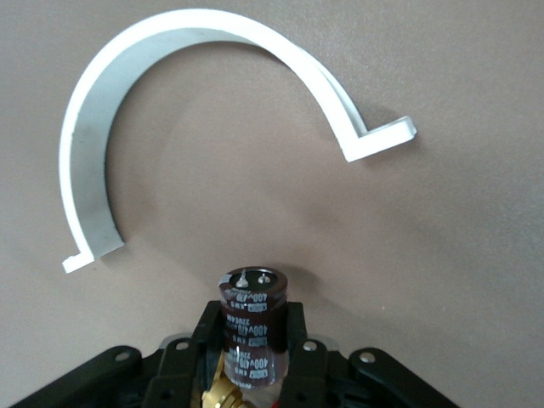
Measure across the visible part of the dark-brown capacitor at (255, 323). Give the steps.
True size ≈ 5.3 cm
Edges: (251, 267), (260, 388)
Apparent size = √((260 - 251)² + (388 - 267)²) = 121 px
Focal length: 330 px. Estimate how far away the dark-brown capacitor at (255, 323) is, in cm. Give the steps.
Distance from the camera = focal length · true size / apparent size = 330 · 5.3 / 121 = 14.5 cm
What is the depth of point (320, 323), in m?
0.177
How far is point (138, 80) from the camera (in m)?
0.175
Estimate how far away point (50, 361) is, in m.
0.258
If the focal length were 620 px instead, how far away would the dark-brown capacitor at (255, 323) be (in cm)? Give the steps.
Distance from the camera = focal length · true size / apparent size = 620 · 5.3 / 121 = 27.2 cm
